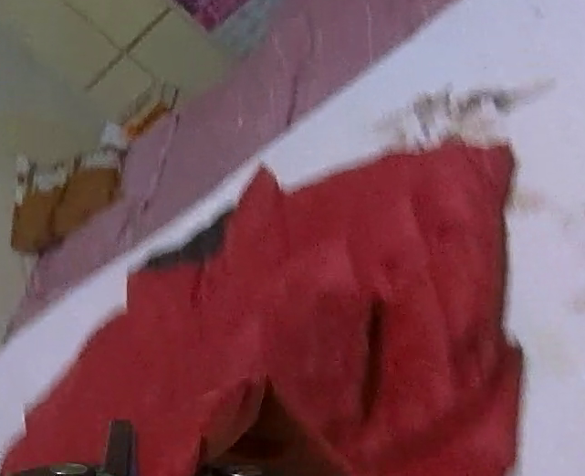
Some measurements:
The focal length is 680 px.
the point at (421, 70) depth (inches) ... 23.3
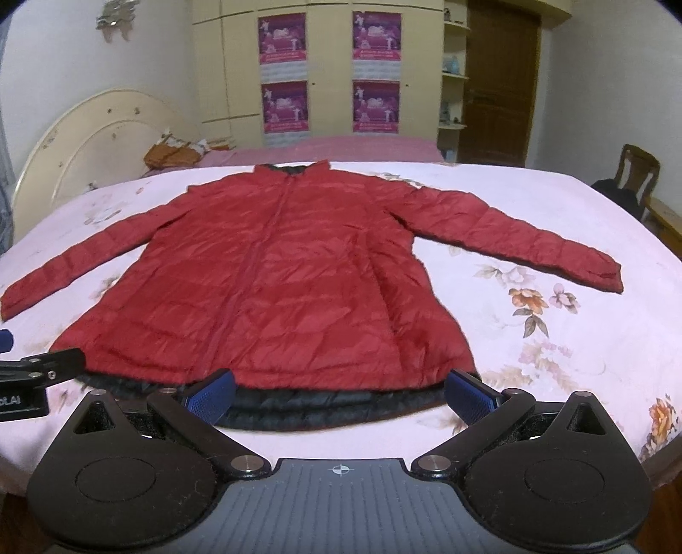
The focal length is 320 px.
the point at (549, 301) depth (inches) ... 14.9
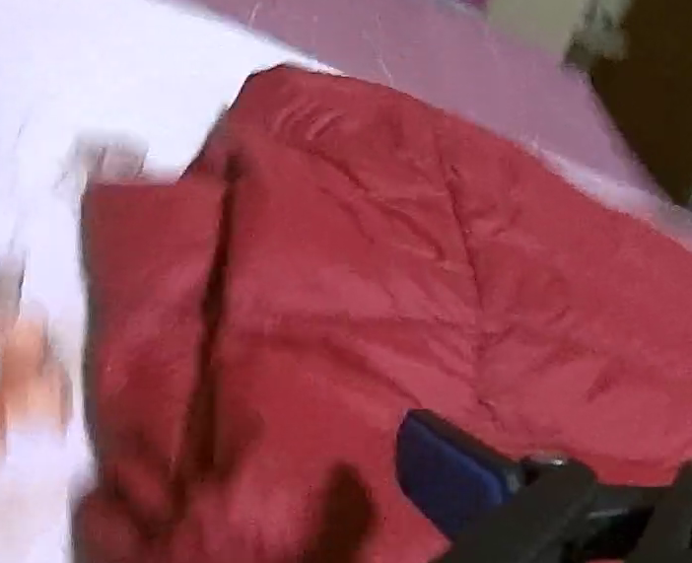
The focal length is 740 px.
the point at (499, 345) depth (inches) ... 10.6
